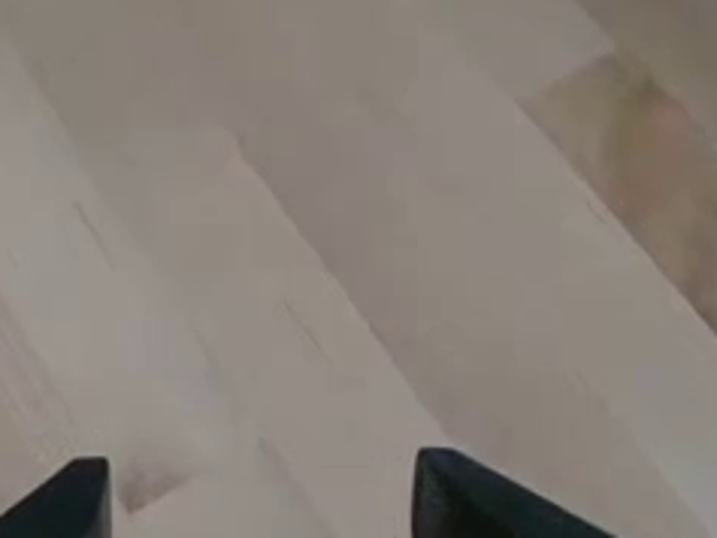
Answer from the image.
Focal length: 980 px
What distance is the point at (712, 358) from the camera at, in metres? Maybe 0.330 metres.
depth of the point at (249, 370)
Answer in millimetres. Roughly 301 millimetres from the viewpoint.
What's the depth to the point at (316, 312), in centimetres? The camera is 31.3 centimetres from the point at (316, 312).
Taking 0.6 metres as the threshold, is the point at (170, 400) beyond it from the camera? No.
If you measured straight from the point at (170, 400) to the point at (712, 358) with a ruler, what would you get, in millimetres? Best guess: 170 millimetres.
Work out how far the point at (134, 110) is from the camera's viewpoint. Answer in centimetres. Estimated at 33.5 centimetres.
